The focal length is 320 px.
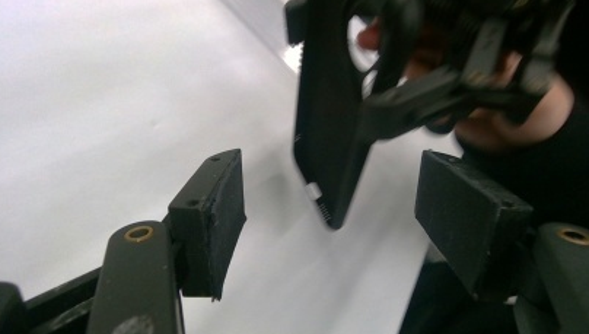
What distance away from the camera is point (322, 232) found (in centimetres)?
26.2

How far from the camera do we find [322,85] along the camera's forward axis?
0.618 ft

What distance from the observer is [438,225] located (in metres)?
0.093

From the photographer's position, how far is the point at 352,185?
0.190 metres

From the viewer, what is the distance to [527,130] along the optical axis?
0.690 feet

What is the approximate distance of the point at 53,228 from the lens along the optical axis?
17.2cm

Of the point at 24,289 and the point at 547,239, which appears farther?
the point at 24,289

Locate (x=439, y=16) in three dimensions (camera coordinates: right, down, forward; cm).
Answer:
(8.1, -8.3, 17.4)

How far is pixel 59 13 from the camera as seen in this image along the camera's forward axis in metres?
0.240

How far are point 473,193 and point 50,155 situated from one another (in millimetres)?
221

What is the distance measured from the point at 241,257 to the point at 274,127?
0.125m

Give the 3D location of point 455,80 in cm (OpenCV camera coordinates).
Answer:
(6.6, -3.5, 12.9)

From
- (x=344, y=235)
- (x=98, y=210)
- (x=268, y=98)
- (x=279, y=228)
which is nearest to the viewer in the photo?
(x=98, y=210)

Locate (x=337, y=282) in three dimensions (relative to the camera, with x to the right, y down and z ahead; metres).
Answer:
(0.033, 0.090, 0.245)

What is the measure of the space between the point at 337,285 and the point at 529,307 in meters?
0.189

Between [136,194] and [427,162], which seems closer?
[427,162]

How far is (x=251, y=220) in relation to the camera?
23.4cm

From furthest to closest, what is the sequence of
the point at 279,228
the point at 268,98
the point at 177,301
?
the point at 268,98 > the point at 279,228 > the point at 177,301

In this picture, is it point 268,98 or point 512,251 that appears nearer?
point 512,251

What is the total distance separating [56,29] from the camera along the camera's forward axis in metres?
0.233

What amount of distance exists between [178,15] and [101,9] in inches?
2.58

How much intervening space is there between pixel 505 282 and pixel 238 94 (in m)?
0.257

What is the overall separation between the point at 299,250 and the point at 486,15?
18.7 centimetres
